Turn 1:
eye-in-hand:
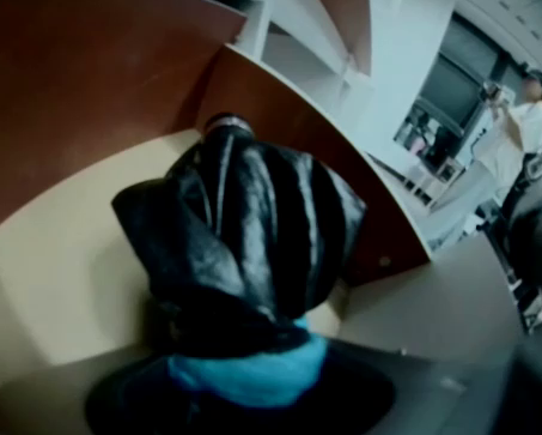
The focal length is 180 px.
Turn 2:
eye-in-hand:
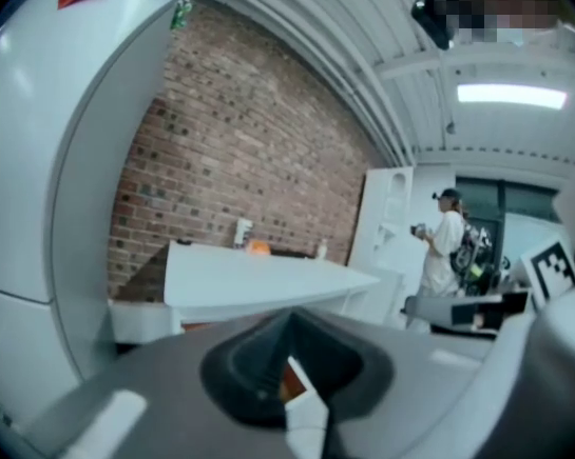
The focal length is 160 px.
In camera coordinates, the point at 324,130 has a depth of 1.32 m.
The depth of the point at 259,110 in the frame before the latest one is 0.15 m.
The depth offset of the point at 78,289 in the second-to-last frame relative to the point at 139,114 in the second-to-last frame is -0.05 m.
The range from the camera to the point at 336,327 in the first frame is 0.16 m.
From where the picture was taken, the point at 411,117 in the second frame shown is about 1.65 m away.
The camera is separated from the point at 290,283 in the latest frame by 0.58 m.
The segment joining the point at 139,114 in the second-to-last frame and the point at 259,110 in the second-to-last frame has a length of 0.10 m.
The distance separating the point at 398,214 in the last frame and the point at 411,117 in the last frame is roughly 1.60 m.
